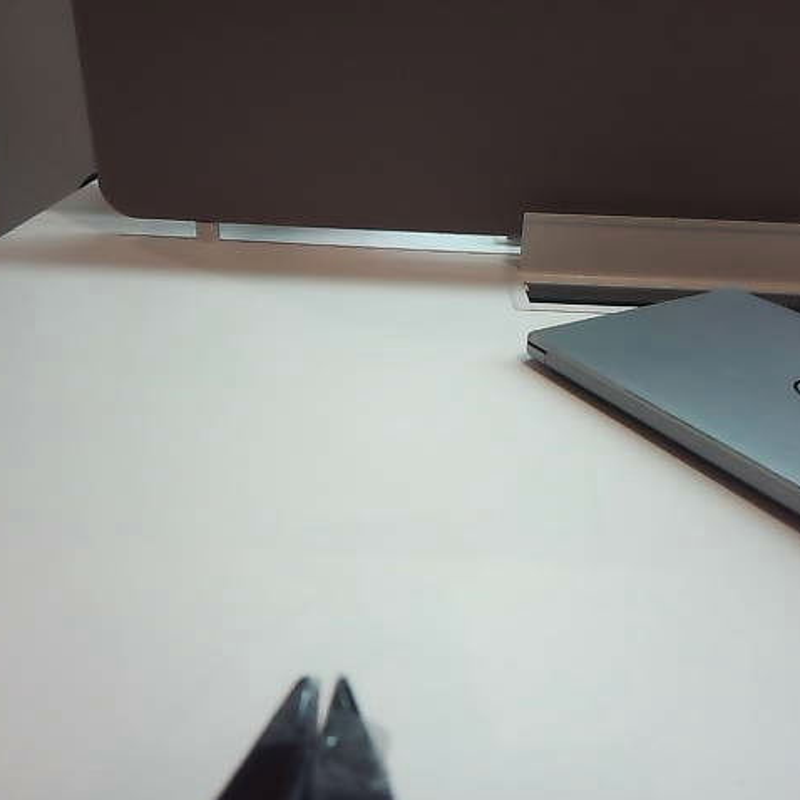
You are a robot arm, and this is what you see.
In this image, the laptop seen at (760, 402) sits on the gripper's right.
To be level with the laptop seen at (760, 402), the gripper must still advance 35.1 cm.
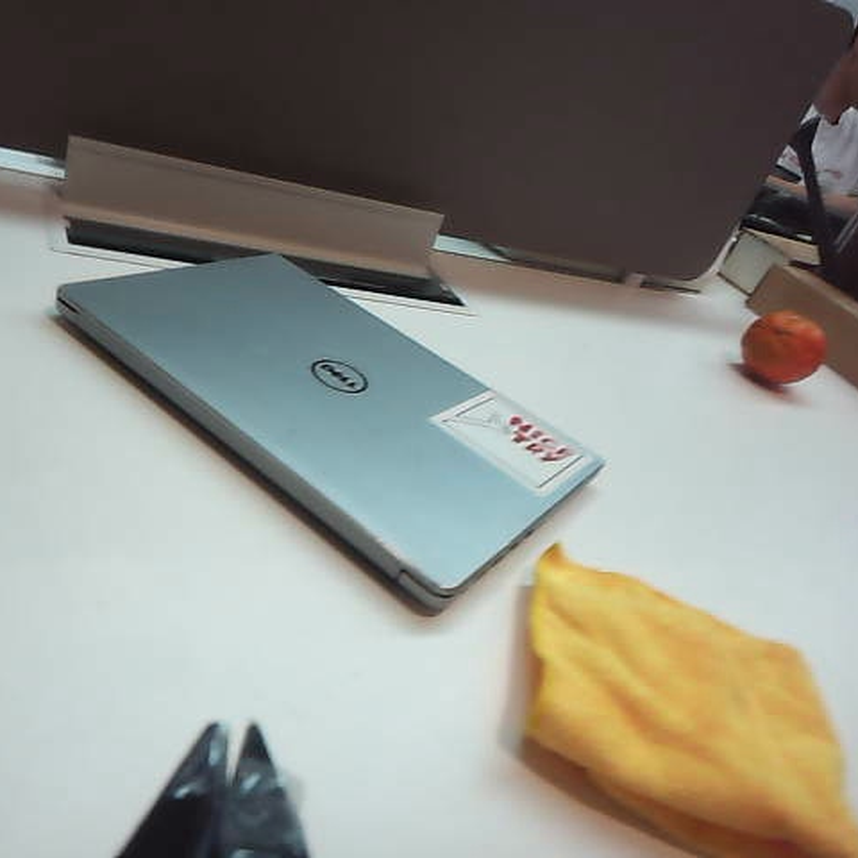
In this image, the yellow rag sits on the gripper's right.
To be level with the yellow rag, the gripper must still advance 21.8 cm.
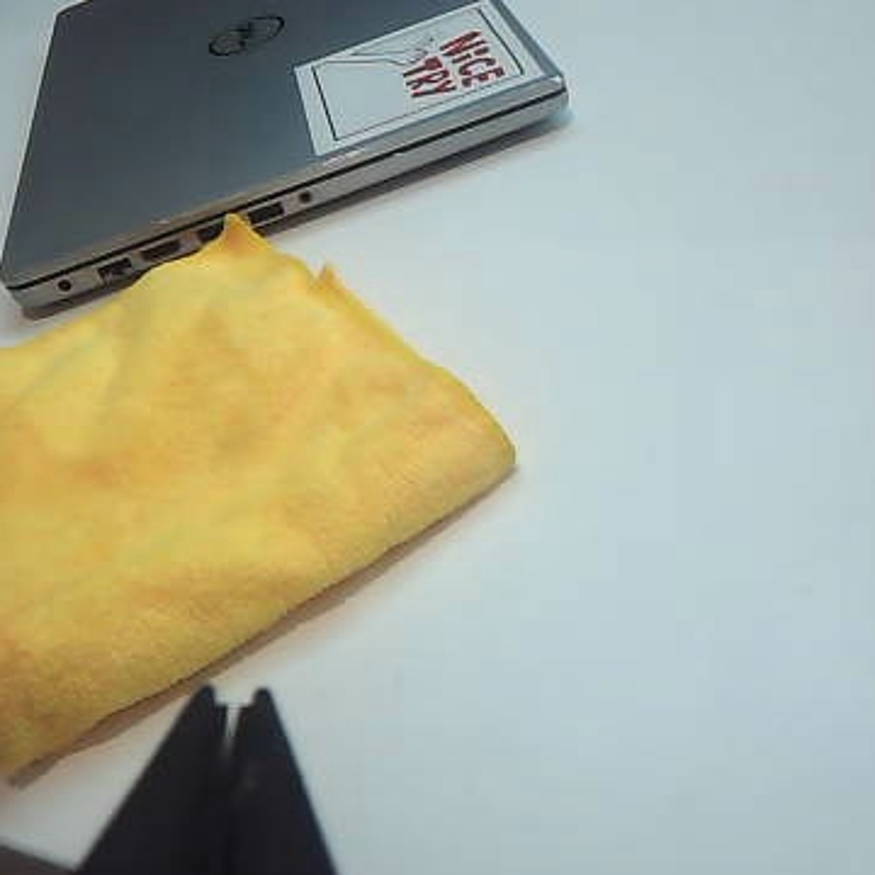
In this image, the white sticker sits on the gripper's right.
To be level with the fluffy yellow-orange microfibre rag, the gripper must still advance 16.5 cm.
